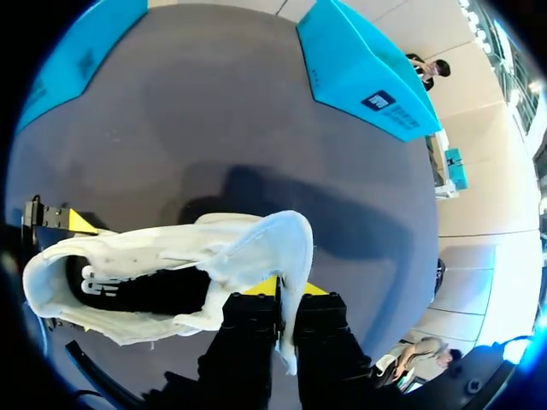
The spot at [177, 84] and the spot at [411, 155]: which one is nearer to the camera? -> the spot at [177, 84]
Given the spot at [201, 184] and the spot at [260, 153], return the one farther from the camera. -> the spot at [260, 153]
Are the camera and the spot at [306, 70] separated by more than 10 cm? Return a boolean. -> true
Looking at this photo, what's the depth of the spot at [144, 219]? I need it in cm. Roughly is fine. -> around 15 cm
the camera and the spot at [142, 138] more than 30 cm apart? Return a boolean. -> false
